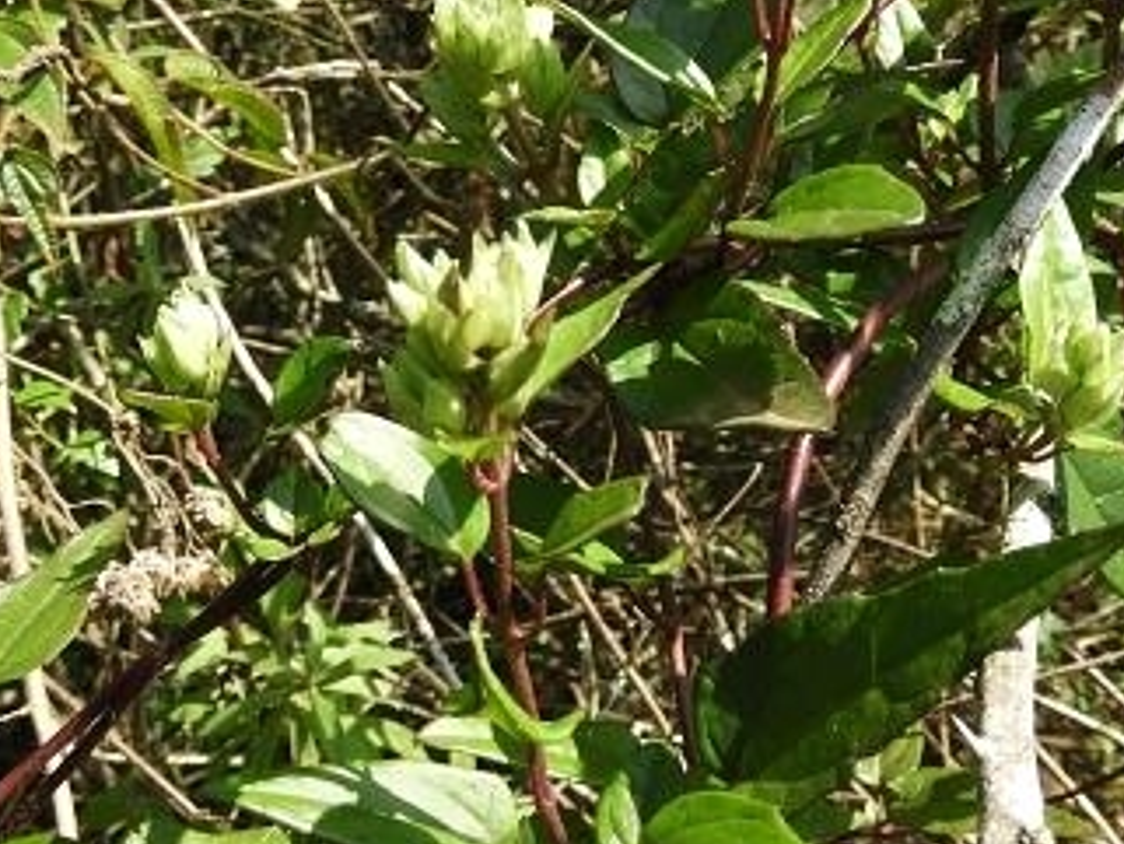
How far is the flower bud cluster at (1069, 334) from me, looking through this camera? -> Approx. 0.494 metres.
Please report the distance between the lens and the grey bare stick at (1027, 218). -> Approx. 0.484 metres.
